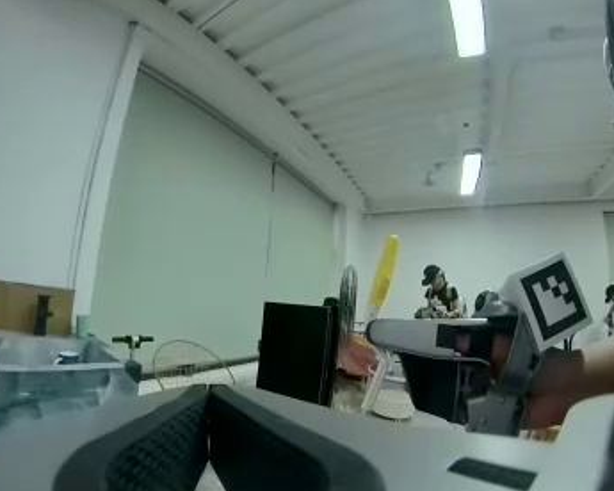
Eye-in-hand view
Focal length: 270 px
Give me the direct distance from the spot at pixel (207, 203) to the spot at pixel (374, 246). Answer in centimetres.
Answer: 419.5 centimetres
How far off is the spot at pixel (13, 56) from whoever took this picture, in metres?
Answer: 0.608 metres
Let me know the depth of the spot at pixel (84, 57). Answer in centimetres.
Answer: 96.9 centimetres
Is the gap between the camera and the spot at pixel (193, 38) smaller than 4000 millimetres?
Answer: Yes
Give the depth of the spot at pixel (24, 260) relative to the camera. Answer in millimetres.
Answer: 717 millimetres
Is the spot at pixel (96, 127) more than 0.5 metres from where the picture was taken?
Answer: Yes
